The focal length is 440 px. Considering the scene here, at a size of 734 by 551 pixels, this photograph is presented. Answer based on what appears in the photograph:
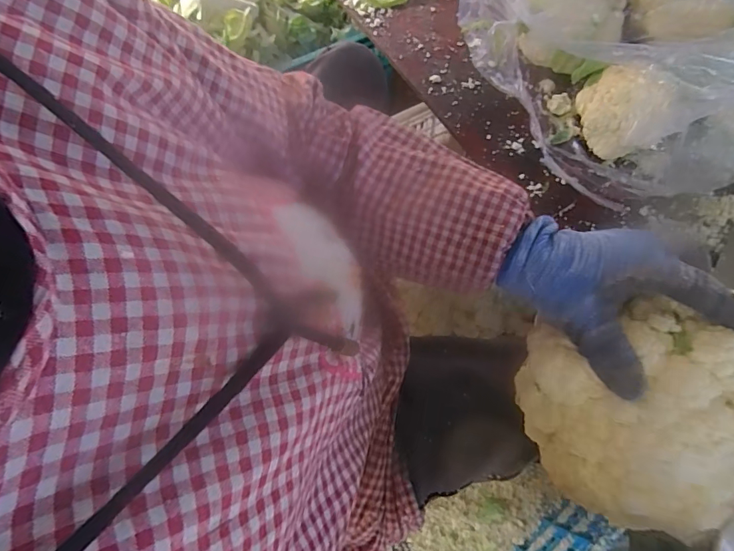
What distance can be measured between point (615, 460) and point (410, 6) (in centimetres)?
74.7

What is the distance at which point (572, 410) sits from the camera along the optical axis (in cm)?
28.1

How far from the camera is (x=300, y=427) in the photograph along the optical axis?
0.597 ft

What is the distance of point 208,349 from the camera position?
0.519ft

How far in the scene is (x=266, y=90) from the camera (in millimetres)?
290

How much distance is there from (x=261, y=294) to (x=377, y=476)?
0.921 feet

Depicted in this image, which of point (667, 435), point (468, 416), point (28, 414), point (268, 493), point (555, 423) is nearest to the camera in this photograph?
point (28, 414)

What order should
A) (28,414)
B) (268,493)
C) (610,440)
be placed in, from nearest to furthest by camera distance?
(28,414) → (268,493) → (610,440)

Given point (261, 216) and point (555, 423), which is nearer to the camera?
point (261, 216)

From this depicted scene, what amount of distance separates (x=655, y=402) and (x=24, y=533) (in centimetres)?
27.4

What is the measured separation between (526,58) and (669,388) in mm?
568

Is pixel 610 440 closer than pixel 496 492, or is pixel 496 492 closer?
pixel 610 440

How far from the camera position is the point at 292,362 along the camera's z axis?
0.189m

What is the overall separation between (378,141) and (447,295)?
467mm

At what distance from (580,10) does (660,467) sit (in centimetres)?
55.6

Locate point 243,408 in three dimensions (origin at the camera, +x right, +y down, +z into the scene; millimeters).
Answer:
(-45, 48, 171)

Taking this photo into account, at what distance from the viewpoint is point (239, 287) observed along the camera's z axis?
0.553 ft

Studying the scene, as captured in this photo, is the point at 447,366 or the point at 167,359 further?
the point at 447,366

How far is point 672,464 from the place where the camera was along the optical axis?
9.31 inches

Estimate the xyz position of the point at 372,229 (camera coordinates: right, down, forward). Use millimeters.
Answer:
(6, -35, 318)

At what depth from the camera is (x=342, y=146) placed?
308mm

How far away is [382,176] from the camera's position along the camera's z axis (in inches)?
12.18

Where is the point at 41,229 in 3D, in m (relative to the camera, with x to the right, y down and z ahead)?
(-0.088, -0.013, 0.128)
